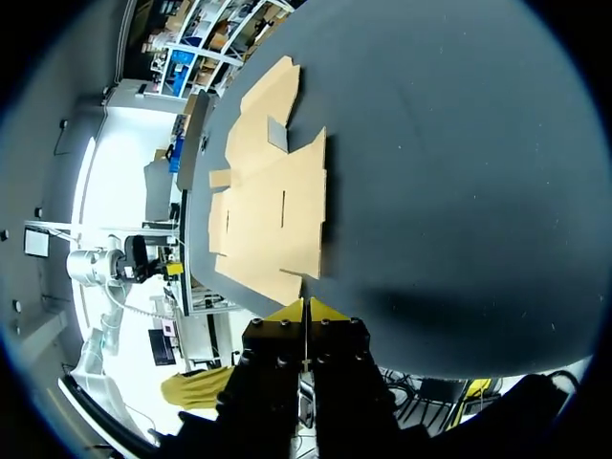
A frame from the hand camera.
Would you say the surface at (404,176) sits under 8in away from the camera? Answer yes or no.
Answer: Yes.
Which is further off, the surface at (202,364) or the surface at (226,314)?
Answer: surface at (226,314)
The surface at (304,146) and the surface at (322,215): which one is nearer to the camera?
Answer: surface at (322,215)
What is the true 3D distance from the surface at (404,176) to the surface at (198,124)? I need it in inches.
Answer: 92.7
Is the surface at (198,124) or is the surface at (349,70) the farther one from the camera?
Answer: surface at (198,124)
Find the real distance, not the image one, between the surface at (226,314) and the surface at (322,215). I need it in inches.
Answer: 115.1
